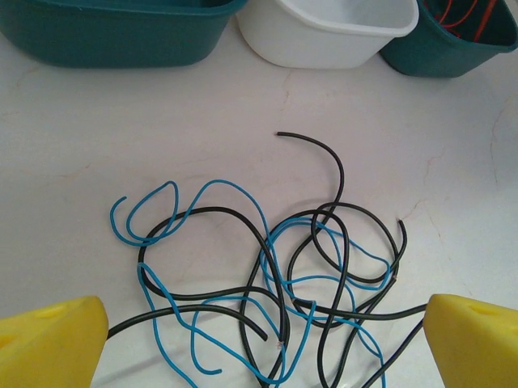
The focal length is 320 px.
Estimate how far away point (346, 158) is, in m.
0.276
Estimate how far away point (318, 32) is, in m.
0.235
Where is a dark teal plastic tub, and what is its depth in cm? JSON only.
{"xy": [65, 32], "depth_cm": 16.9}
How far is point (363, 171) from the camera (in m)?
0.279
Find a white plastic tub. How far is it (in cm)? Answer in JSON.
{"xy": [306, 34], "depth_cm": 23.6}
